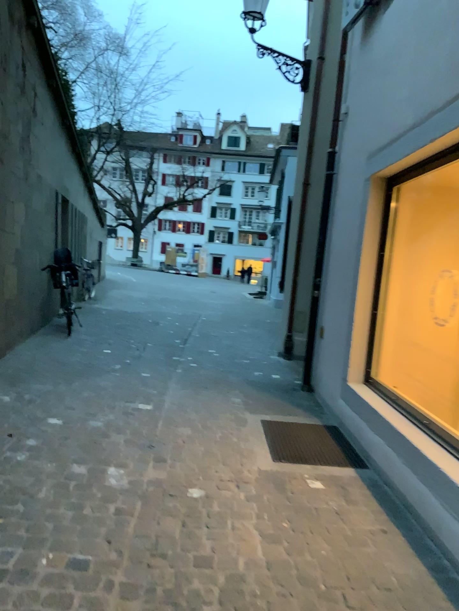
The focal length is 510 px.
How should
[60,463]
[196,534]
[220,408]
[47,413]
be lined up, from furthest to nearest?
[220,408], [47,413], [60,463], [196,534]

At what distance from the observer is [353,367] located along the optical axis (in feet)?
13.8

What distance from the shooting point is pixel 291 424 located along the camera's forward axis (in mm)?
4109

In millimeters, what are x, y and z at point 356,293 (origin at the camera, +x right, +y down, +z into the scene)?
(1042, -43, 4160)

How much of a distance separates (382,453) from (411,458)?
361 mm

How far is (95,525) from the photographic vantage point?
7.60 feet

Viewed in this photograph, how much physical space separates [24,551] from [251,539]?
0.97m

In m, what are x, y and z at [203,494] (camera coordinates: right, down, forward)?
(-0.14, 1.05, 2.73)

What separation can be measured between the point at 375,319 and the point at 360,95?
192 cm

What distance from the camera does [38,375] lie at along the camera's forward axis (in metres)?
4.64

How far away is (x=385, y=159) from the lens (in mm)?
3578

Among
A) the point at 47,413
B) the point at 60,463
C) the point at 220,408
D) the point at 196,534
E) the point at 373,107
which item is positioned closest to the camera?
the point at 196,534

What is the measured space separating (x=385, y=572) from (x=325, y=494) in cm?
74

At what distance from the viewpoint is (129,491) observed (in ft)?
8.75

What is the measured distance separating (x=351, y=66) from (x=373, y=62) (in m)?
0.61

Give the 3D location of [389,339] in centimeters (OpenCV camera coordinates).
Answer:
(131, 33, 414)

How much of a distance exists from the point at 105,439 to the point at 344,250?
2541 millimetres

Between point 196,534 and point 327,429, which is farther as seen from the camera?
point 327,429

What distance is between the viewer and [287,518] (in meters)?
2.56

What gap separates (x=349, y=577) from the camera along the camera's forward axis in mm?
2094

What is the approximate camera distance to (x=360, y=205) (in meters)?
4.20
